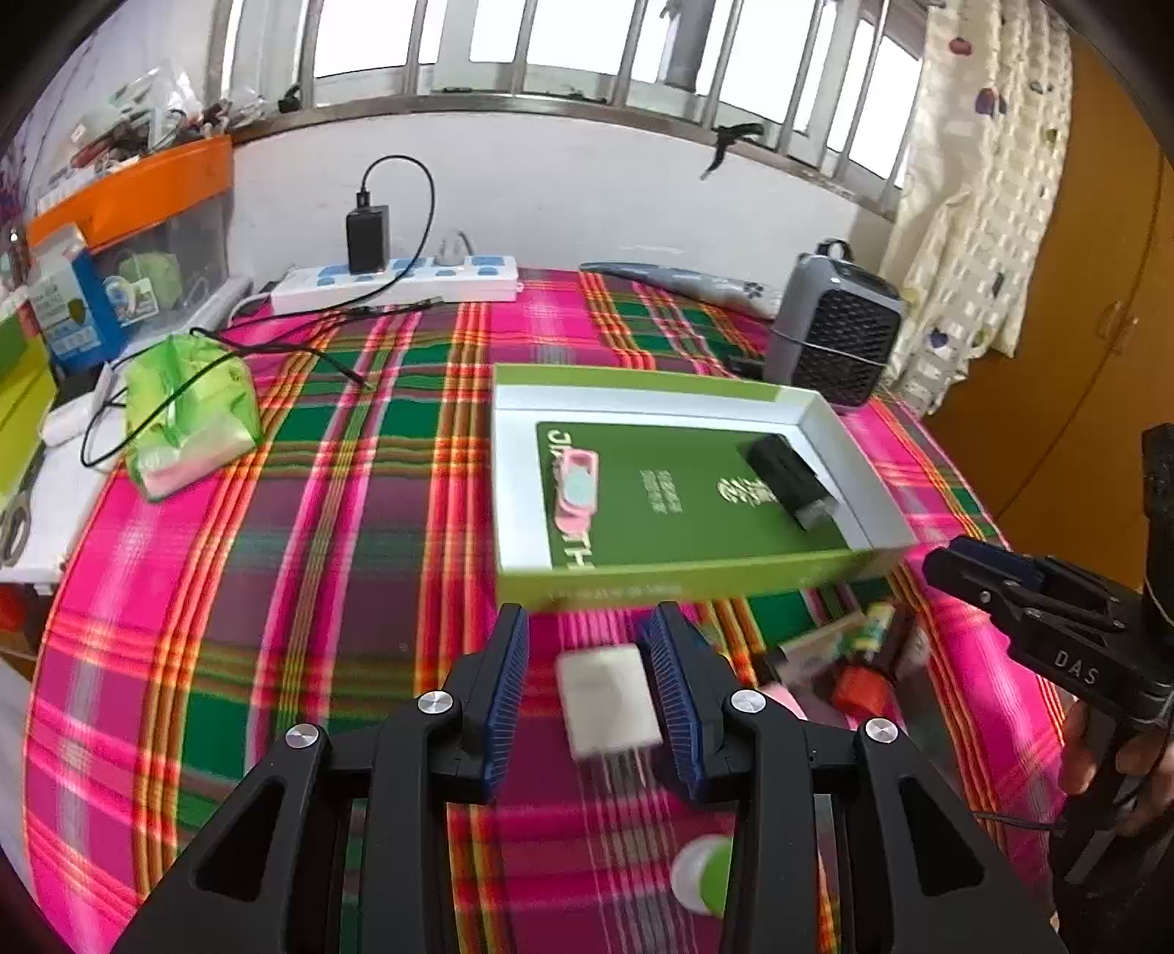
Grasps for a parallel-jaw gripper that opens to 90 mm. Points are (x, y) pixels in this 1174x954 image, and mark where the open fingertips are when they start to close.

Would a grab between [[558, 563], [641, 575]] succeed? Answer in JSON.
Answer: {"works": false, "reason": "misses"}

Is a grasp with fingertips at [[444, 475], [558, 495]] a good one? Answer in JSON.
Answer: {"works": false, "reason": "finger_hits_object"}

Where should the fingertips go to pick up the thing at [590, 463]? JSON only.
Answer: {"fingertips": [[536, 498], [611, 505]]}

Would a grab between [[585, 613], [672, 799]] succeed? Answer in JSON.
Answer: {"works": false, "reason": "blocked"}

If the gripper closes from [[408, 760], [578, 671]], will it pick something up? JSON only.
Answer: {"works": false, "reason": "finger_hits_object"}

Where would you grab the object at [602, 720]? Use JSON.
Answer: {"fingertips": [[594, 792], [599, 635]]}

